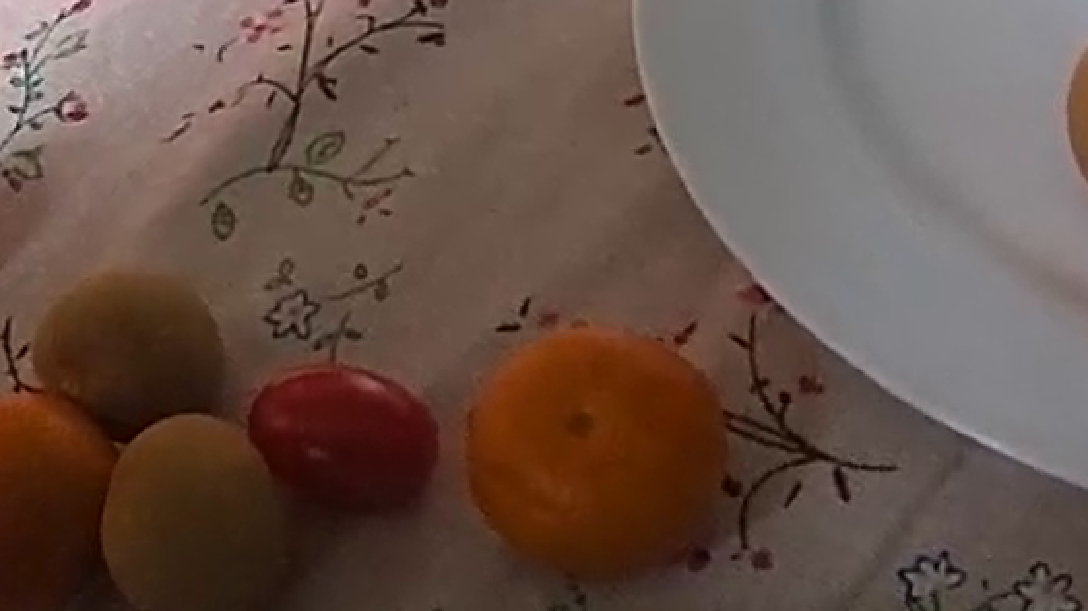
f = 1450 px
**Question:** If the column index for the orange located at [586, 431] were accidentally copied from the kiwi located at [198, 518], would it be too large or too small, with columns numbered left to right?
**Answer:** too small

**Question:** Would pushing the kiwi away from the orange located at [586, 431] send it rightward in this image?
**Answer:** no

